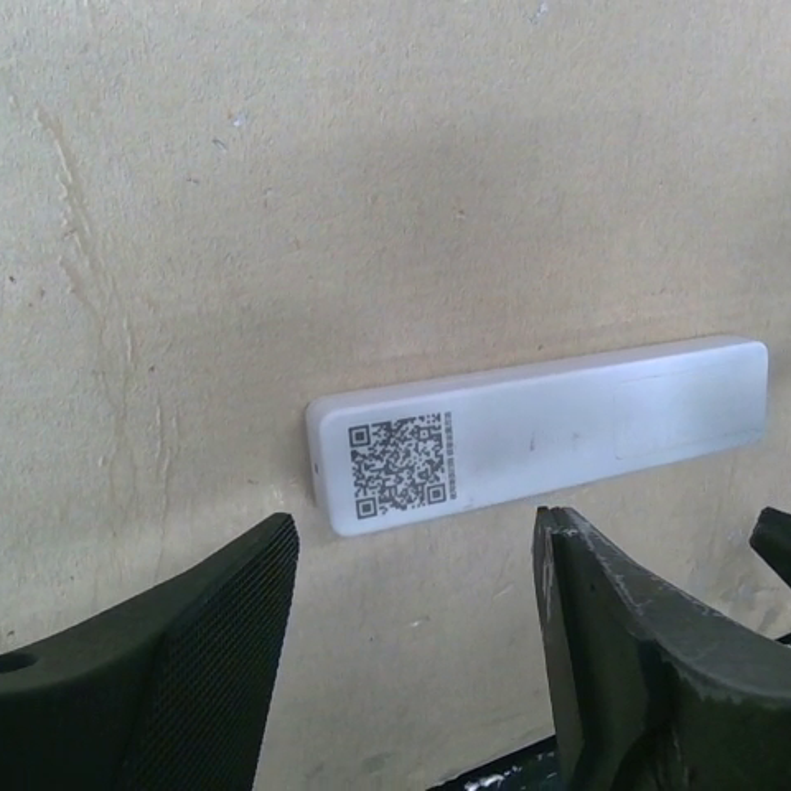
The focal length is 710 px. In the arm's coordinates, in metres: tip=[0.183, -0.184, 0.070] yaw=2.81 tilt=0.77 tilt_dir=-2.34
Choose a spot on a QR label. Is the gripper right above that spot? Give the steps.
QR label: pixel (401, 449)
Spot straight below the gripper: (372, 473)
Error right in the picture ≈ 0.008 m
Error up in the picture ≈ 0.006 m
Picture right, in the arm's axes = (cos(yaw), sin(yaw)) = (cos(2.81), sin(2.81)) = (-0.946, 0.326)
Picture up, in the arm's axes = (-sin(yaw), cos(yaw)) = (-0.326, -0.946)
Move = error right × picture right + error up × picture up = 0.008 × (-0.946, 0.326) + 0.006 × (-0.326, -0.946) = (-0.010, -0.003) m
New position = tip + move = (0.183, -0.184) + (-0.010, -0.003) = (0.173, -0.187) m
Distance to move = √((-0.010)² + (-0.003)²) = 0.010 m
Lined up (within 0.02 m)? 0.010 < 0.02, so yes
